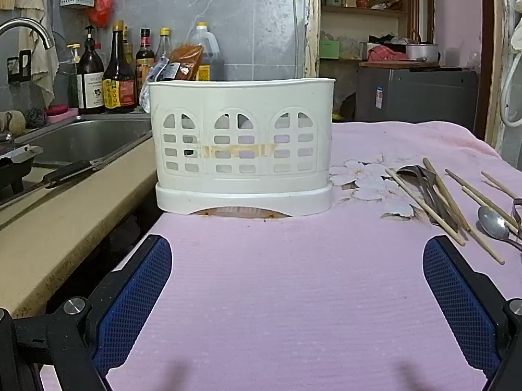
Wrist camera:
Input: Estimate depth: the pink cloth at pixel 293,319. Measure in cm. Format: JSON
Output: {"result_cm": 17.0}
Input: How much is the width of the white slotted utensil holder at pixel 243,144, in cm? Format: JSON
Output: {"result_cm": 11.6}
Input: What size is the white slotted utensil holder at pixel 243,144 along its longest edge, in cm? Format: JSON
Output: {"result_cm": 17.6}
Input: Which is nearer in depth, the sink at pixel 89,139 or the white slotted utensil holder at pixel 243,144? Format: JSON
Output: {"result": "white slotted utensil holder"}
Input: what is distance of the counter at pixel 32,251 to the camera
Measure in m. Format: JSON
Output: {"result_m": 0.195}
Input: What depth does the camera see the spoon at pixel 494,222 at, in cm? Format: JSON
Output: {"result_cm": 26.1}
